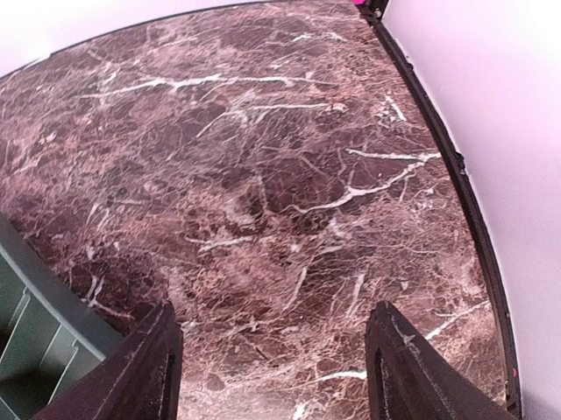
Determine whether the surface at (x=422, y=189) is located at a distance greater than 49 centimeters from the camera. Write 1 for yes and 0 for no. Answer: 0
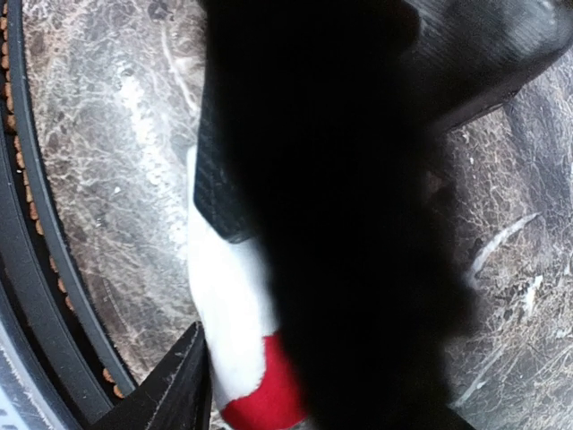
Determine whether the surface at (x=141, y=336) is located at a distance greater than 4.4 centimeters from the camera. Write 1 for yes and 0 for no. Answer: 1
